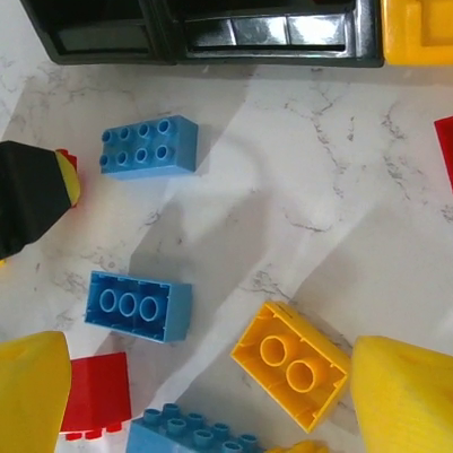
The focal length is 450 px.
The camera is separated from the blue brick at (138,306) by 25.1 cm.
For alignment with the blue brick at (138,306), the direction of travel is left.
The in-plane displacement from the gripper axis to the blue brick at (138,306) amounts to 4.1 cm left and 9.5 cm down.
